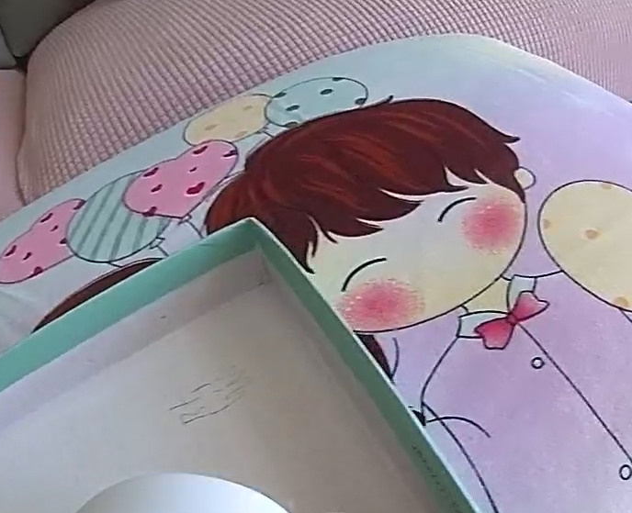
Point (592, 170) appears at a camera distance of 22.2 cm.
Point (134, 402) has a depth from the camera of 19.0 cm.
The picture puts point (108, 183) at a depth of 30.7 cm.
The camera sees point (50, 157) at a depth of 41.5 cm.
The picture puts point (237, 30) at a depth of 44.4 cm.
Looking at point (452, 398) and point (317, 208), the one further back is point (317, 208).
